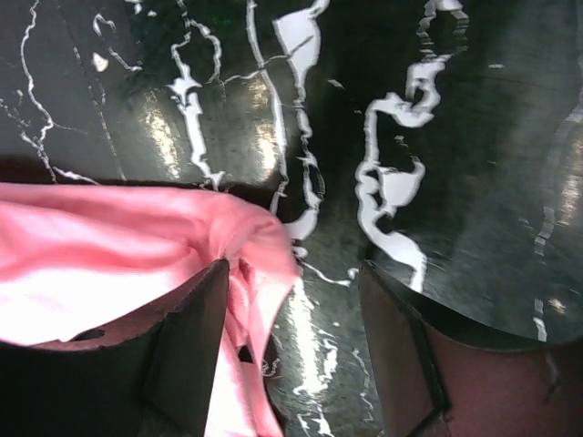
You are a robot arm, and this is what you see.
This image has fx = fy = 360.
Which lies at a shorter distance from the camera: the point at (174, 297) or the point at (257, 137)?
The point at (174, 297).
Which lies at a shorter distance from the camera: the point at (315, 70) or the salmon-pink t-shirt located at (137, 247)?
The point at (315, 70).
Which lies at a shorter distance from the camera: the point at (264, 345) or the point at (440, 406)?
The point at (440, 406).
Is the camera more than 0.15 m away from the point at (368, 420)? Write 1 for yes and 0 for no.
1
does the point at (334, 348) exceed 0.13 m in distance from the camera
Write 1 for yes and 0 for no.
1
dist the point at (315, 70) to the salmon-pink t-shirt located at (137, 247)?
0.100 m.
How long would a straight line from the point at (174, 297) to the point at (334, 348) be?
0.107 m.
